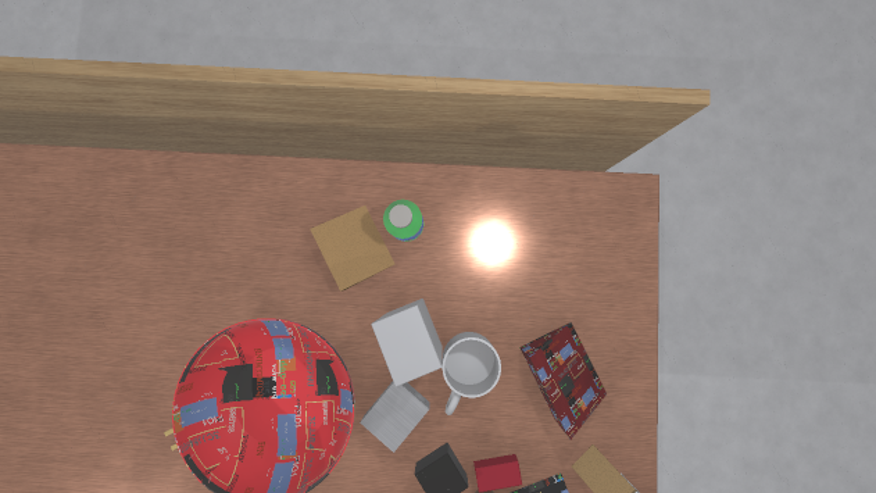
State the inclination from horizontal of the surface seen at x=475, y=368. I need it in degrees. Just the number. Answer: 0
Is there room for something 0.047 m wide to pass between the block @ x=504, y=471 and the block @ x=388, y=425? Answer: yes
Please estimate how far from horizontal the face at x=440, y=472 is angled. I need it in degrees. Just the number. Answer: 0
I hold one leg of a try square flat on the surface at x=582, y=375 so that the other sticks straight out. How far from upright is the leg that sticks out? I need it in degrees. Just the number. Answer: 51
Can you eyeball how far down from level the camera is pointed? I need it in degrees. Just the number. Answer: 87
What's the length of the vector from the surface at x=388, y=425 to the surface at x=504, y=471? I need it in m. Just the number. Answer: 0.174
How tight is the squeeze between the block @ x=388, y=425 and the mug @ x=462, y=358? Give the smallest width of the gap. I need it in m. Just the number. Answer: 0.022
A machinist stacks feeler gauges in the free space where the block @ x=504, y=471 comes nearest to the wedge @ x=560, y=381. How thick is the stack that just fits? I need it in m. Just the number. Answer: 0.075
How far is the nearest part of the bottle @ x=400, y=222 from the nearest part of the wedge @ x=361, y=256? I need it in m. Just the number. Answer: 0.016
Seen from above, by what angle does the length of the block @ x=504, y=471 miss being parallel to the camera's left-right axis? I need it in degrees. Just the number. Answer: 9
